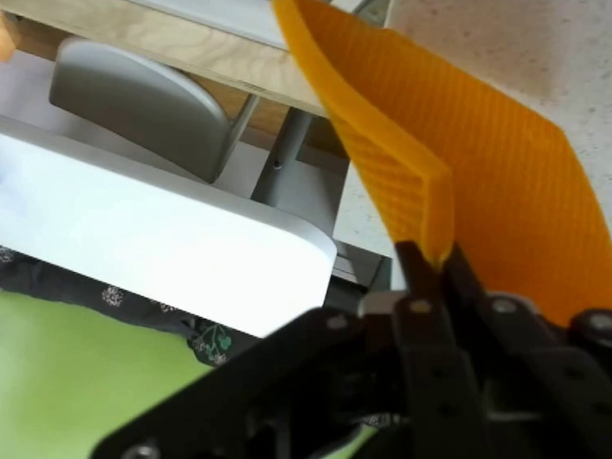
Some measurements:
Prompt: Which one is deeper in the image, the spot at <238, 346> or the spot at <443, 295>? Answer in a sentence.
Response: Of the spot at <443, 295> and the spot at <238, 346>, the camera is farther from the spot at <238, 346>.

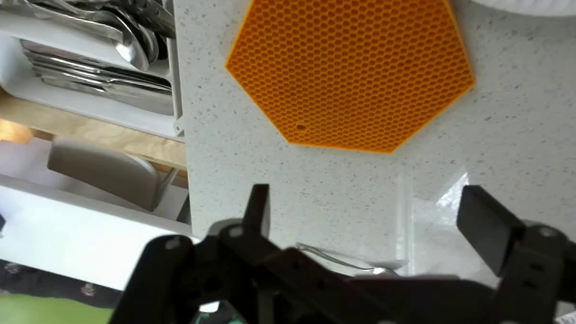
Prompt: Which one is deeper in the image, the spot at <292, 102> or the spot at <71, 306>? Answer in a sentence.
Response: Of the spot at <71, 306> and the spot at <292, 102>, the camera is farther from the spot at <71, 306>.

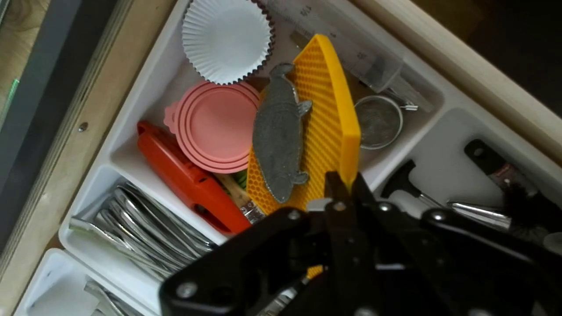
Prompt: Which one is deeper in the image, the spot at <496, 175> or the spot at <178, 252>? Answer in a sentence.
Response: Of the spot at <178, 252> and the spot at <496, 175>, the camera is farther from the spot at <178, 252>.

